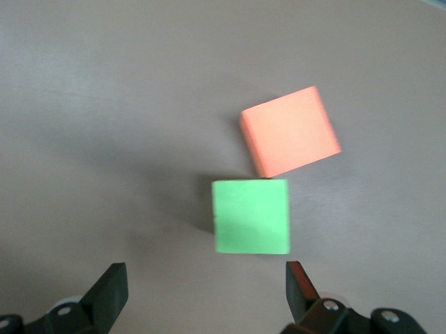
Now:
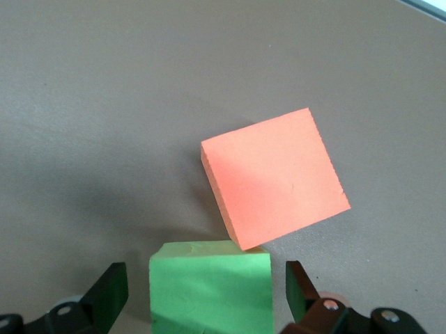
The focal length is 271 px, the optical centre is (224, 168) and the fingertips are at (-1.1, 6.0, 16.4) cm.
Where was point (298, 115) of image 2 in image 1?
[308, 91]
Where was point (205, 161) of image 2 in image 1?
[244, 123]
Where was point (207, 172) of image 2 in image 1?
[243, 131]
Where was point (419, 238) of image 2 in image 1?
[401, 179]
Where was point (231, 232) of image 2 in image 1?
[260, 169]
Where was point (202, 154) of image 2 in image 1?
[241, 120]
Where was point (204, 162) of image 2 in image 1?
[242, 125]
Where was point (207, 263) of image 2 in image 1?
[247, 184]
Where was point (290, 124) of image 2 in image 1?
[302, 97]
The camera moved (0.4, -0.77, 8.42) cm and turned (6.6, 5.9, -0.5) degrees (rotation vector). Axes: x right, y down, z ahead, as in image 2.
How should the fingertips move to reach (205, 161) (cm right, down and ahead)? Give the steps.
Same point in image 1: (244, 123)
Lens distortion: small
Without the rotation = (244, 123) rotated by (-6.6, -5.9, 0.5) degrees = (216, 155)
Parallax in x = 216 - 205 = 11 px
Pixels from centre = 216 - 224 = -8 px
Depth = (focal length * move right - pixels from centre * move ahead) / parallax = (271 * 0.4 - (-8) * 8.42) / 11 = (108.4 - (-67.36)) / 11 = 175.76 / 11 = 16.0 cm
Right of the camera = (x - centre x) * depth / focal length = (205 - 224) * 16.0 / 271 = -1.1 cm
Down from the camera = (y - centre y) * depth / focal length = (161 - 168) * 16.0 / 271 = -0.4 cm
Offset = (right, down, depth) - fingertips = (-1.1, -0.4, 16.0) - (-1.1, 6.0, 16.4) = (0.0, -6.4, -0.4) cm
Would the fingertips close on that exact spot? no
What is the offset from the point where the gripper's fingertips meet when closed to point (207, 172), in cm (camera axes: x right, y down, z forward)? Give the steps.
Same point in image 1: (243, 131)
Lens distortion: small
Without the rotation = (243, 131) rotated by (-6.6, -5.9, 0.5) degrees = (215, 163)
Parallax in y = 163 - 172 = -9 px, too small to triangulate
Estimated depth ≈ 17.9 cm
Right of the camera = (x - centre x) * depth / focal length = (207 - 224) * 17.9 / 271 = -1.1 cm
Down from the camera = (y - centre y) * depth / focal length = (172 - 168) * 17.9 / 271 = 0.3 cm
Offset = (right, down, depth) - fingertips = (-1.1, 0.3, 17.9) - (-1.1, 6.0, 16.4) = (0.0, -5.7, 1.5) cm
Would the fingertips close on that exact spot? no
